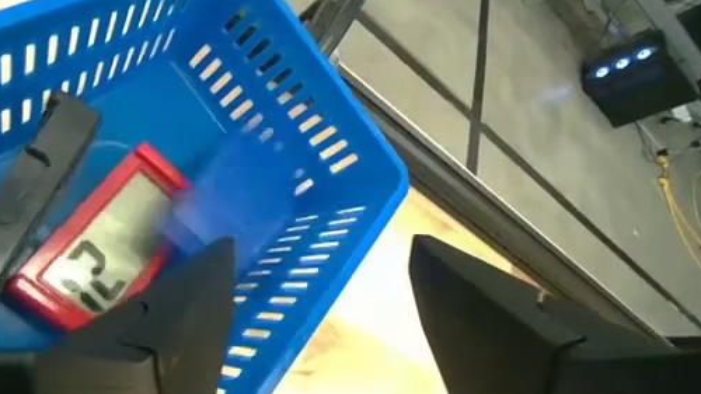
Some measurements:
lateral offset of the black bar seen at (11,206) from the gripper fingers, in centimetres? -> 8.1 cm left, roughly.
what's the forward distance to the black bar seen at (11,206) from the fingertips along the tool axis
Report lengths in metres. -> Something like 0.010 m.
